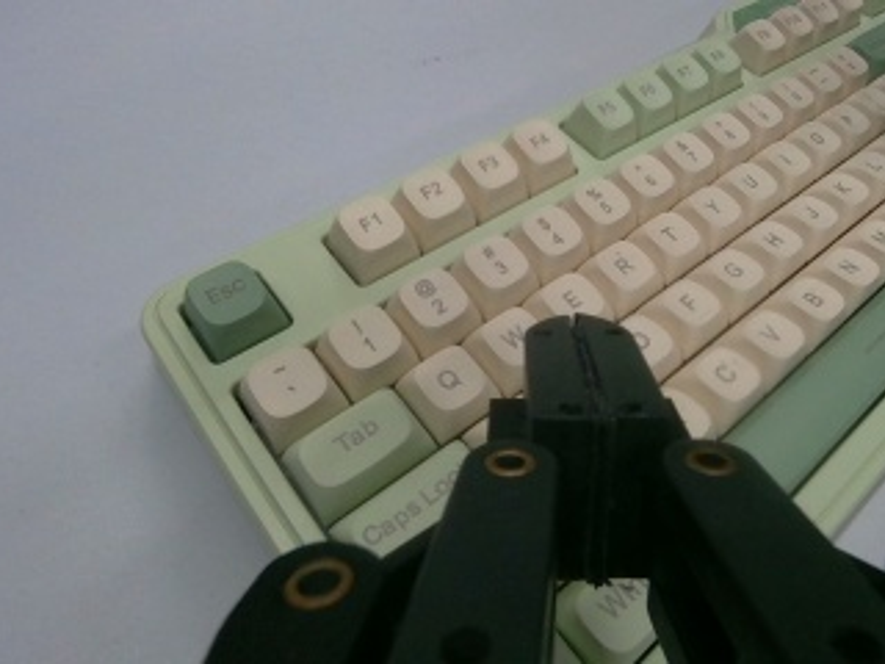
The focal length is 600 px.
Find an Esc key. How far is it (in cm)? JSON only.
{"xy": [233, 305], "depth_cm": 13.3}
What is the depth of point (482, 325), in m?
0.143
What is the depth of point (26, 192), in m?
0.202
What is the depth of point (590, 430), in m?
0.073
